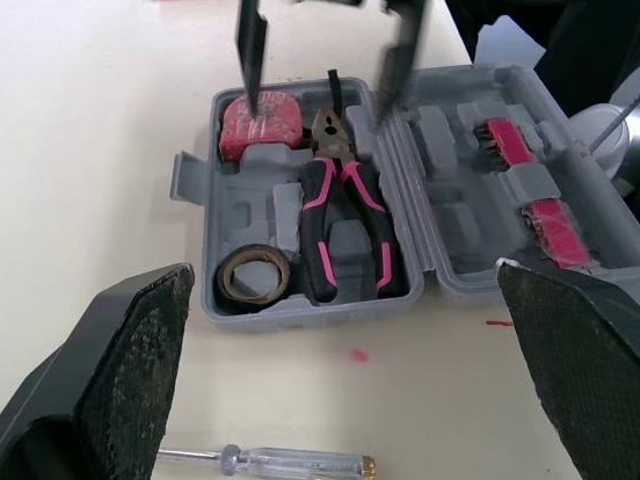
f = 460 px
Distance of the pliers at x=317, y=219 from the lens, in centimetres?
Around 26.4 cm
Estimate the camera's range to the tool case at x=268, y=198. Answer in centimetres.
Around 28.8 cm
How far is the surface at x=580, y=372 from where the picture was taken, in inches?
Around 2.9 in
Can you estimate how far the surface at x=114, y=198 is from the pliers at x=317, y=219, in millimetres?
Around 159 mm
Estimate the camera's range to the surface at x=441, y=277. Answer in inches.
Around 9.4 in
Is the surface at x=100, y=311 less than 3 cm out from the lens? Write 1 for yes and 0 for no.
0
